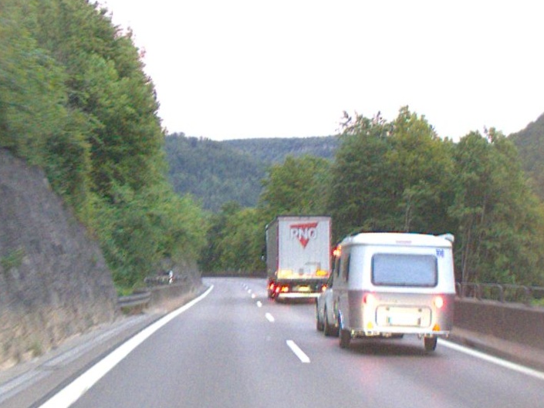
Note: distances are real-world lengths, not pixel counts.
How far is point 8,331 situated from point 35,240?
6.62 m

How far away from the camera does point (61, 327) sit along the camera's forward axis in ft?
82.1

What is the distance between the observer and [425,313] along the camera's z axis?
22.8m

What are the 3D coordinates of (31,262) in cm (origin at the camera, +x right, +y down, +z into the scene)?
(-472, 109, 2421)

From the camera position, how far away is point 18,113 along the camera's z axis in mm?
26555

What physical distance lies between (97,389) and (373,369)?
5524mm

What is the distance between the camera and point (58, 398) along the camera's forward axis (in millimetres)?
14239

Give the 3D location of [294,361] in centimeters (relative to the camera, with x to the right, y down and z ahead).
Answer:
(37, 256, 2127)

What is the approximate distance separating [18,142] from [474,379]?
12912 mm

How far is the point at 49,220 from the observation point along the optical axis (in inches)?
1156

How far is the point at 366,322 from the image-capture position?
22797 mm

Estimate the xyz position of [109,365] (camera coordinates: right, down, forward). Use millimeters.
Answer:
(-2526, 2388, 19220)

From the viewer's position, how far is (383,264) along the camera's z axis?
23.0 meters

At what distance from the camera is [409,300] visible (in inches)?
899

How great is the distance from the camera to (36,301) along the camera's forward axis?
915 inches
